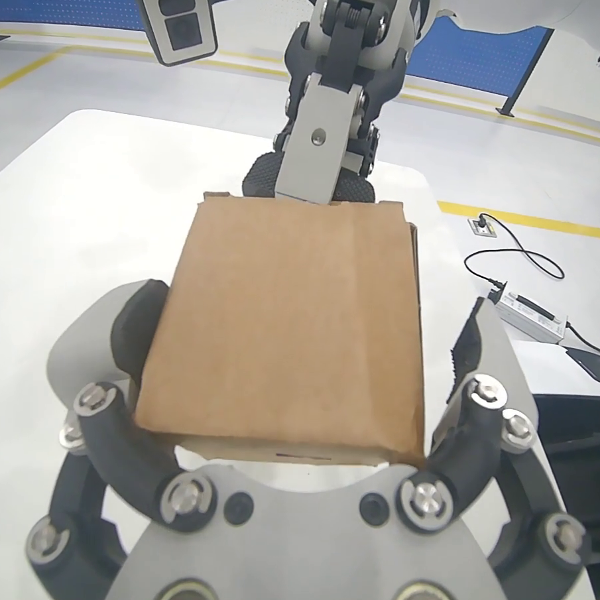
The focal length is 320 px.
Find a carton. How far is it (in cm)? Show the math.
Pixel: (292, 341)
Endpoints: (158, 326), (421, 335)
Size in the image = sqrt((421 - 158)^2 + (335 - 326)^2) = 263 px
Physical size: about 8.1 cm
Depth = focal length * physical size / size in the image = 320 * 8.1 / 263 = 9.9 cm
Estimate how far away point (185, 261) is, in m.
0.11
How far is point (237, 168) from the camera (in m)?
0.46
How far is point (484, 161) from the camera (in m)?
2.09
